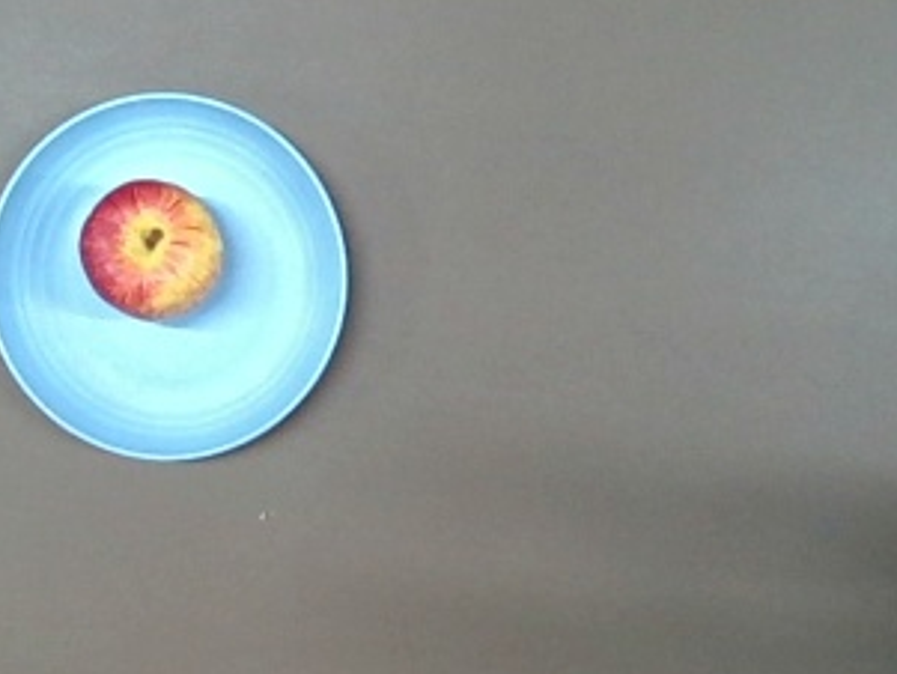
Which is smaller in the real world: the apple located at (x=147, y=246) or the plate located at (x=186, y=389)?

apple

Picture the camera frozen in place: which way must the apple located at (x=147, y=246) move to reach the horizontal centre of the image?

right

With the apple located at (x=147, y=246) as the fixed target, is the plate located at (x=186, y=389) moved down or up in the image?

up

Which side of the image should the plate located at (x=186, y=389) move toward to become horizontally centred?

right

